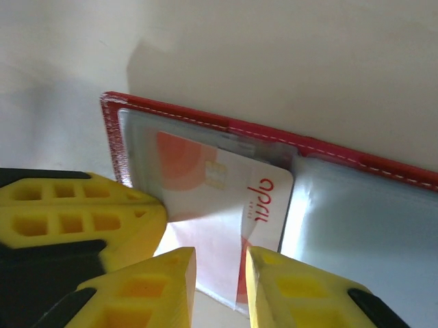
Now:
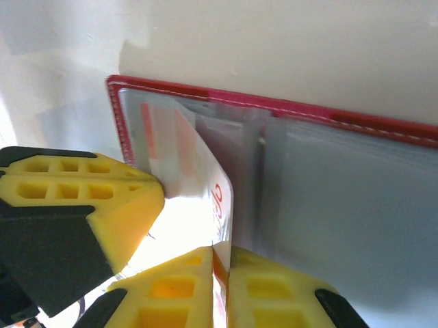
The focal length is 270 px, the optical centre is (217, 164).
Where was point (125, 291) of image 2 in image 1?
on the gripper
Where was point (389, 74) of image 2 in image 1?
out of view
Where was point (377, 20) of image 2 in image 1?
out of view
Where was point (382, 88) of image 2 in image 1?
out of view
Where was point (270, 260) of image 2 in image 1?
on the gripper
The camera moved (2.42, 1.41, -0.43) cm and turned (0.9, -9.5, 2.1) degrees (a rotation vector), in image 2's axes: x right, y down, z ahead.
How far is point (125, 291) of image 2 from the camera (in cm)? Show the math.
Same point in image 1: it moves with the camera, so can't triangulate
Depth by eye ≈ 6.3 cm
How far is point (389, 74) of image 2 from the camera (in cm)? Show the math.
Same point in image 1: out of view, so can't triangulate
Depth by eye ≈ 6.1 cm
